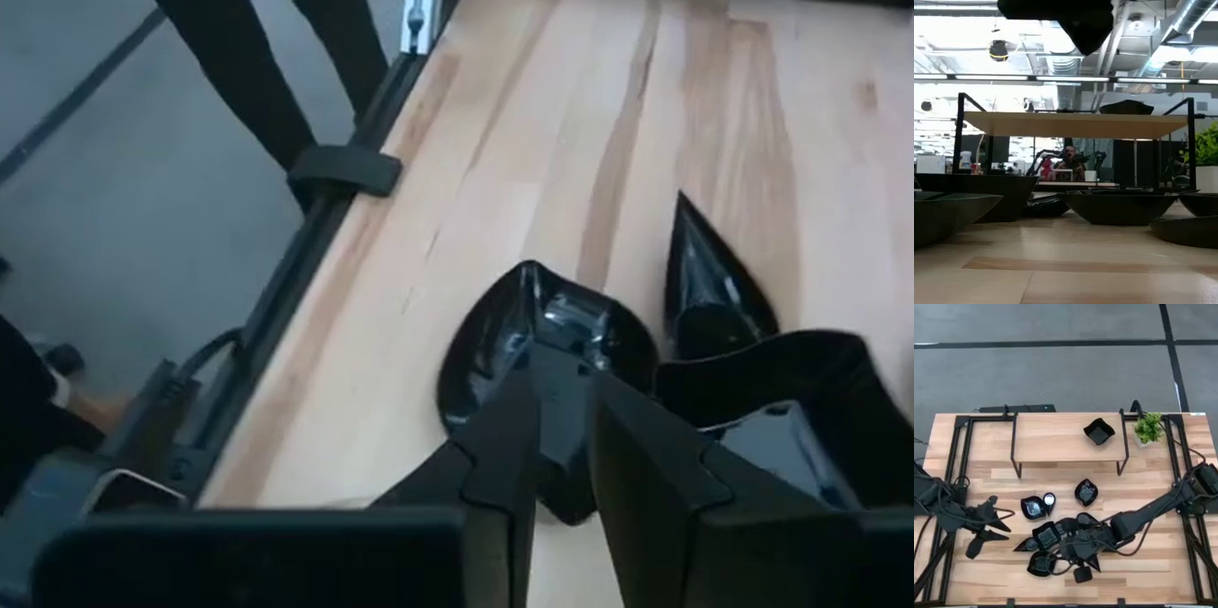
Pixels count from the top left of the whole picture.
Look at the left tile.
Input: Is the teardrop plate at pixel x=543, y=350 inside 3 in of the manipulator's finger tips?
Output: No.
